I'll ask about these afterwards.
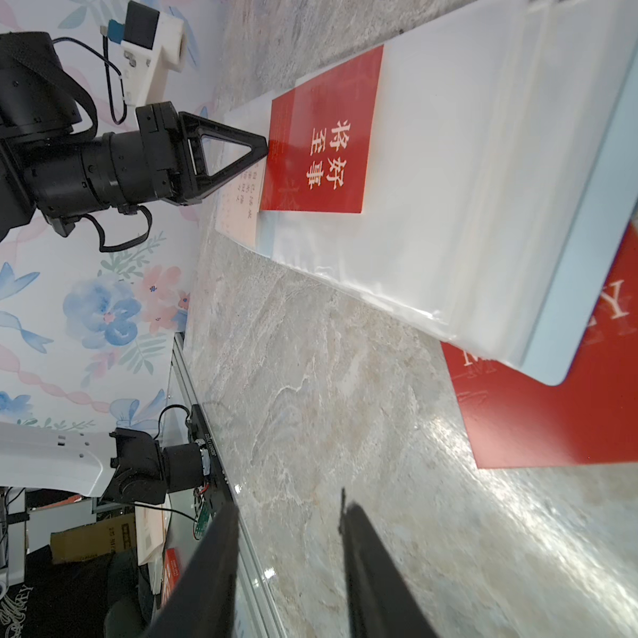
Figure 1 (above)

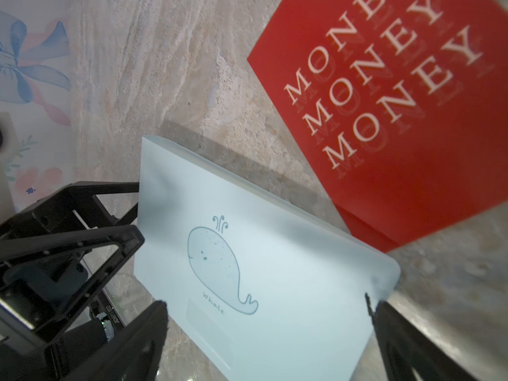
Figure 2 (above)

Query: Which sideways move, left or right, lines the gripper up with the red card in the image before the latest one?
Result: right
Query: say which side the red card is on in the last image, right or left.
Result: right
